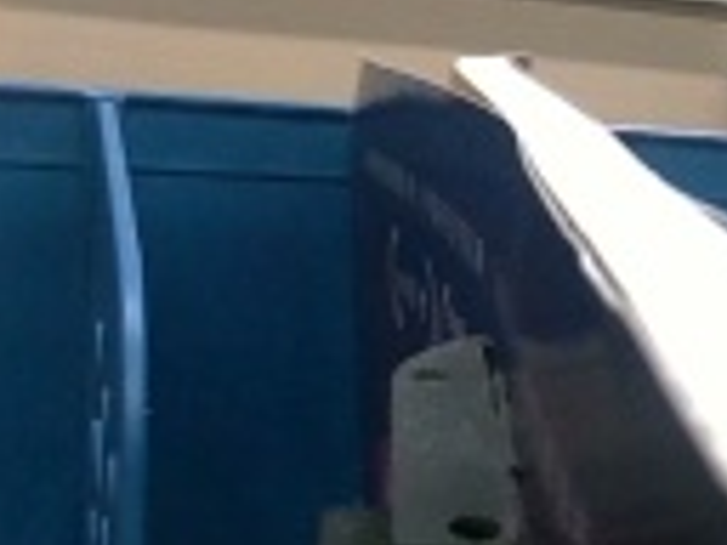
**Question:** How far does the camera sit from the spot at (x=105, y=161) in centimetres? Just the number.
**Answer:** 18.1

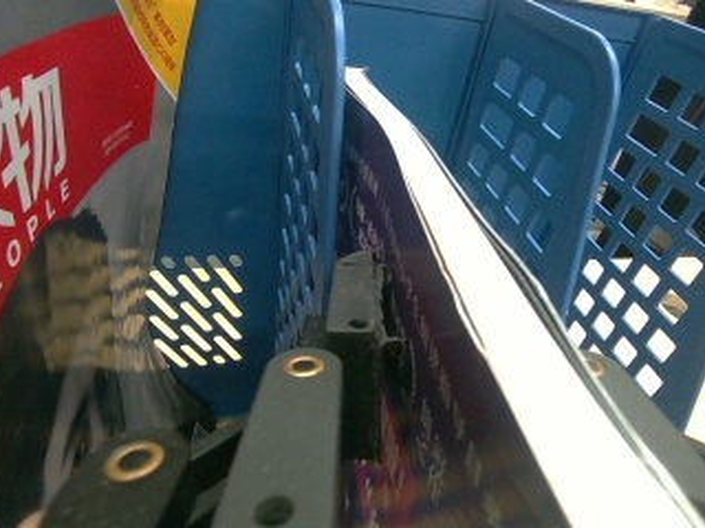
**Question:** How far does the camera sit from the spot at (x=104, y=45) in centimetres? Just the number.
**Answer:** 13.4

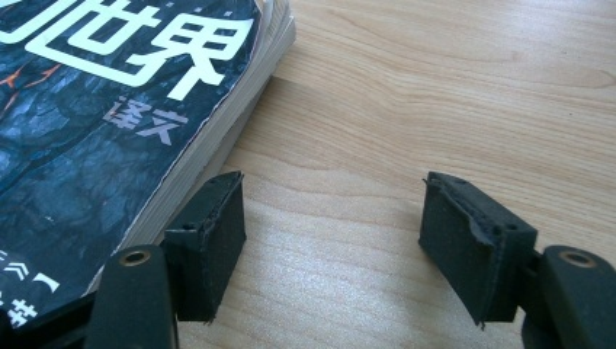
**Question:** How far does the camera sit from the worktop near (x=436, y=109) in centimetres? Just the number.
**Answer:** 13.5

